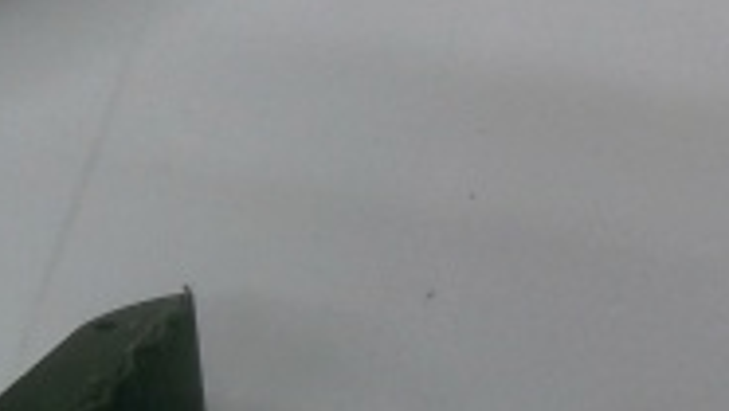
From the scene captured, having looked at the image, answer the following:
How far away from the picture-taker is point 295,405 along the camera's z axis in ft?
0.398

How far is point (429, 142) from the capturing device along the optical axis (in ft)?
0.468

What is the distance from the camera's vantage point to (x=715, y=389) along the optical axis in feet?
0.374

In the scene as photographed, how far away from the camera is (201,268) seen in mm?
136
